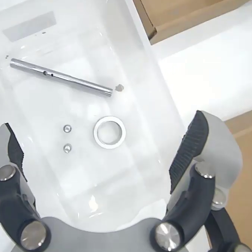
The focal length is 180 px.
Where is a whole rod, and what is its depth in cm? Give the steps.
Location: (60, 77)
Opposite edges: (10, 61), (112, 92)
Size in pixels = √((112 - 10)² + (92 - 61)²) = 107 px
True size ≈ 15.7 cm
Depth = focal length × true size / size in pixels = 180 × 15.7 / 107 = 26.4 cm
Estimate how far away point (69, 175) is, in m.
0.277
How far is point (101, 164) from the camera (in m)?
0.285
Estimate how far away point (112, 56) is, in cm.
28.8
